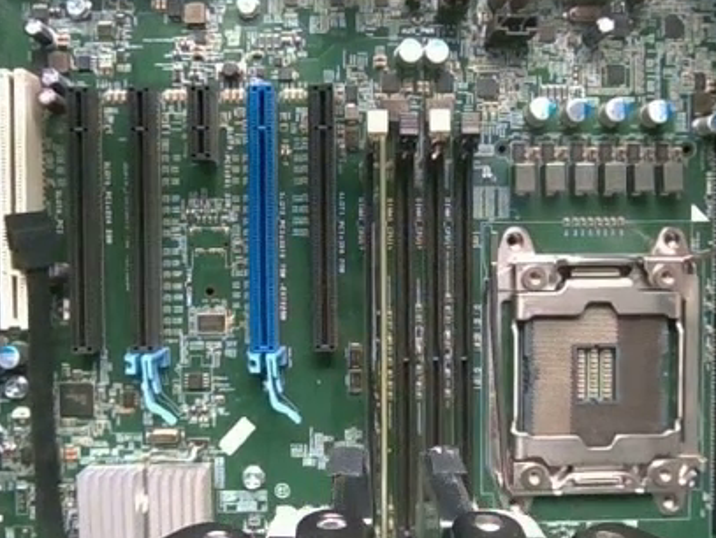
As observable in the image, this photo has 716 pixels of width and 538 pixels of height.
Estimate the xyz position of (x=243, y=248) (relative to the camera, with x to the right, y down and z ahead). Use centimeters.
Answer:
(-4.0, -0.7, 24.2)

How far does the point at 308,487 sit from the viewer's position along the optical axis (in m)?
0.246

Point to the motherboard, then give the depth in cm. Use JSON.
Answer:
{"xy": [217, 266], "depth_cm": 24.2}

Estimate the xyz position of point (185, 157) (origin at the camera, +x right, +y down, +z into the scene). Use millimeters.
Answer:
(-60, -39, 240)

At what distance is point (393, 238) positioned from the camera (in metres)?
0.241

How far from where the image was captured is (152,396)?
9.11 inches

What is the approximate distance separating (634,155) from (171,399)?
0.184 m

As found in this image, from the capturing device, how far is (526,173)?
0.782 feet

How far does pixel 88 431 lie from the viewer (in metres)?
0.243

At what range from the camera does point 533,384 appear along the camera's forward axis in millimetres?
243

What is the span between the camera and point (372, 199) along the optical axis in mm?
240

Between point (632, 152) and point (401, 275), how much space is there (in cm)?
9.2

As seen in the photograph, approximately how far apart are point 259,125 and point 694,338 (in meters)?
0.169

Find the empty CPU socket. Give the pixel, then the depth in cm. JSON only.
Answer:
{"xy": [597, 370], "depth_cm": 24.5}

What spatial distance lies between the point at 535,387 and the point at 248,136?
131mm

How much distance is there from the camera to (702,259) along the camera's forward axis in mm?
246
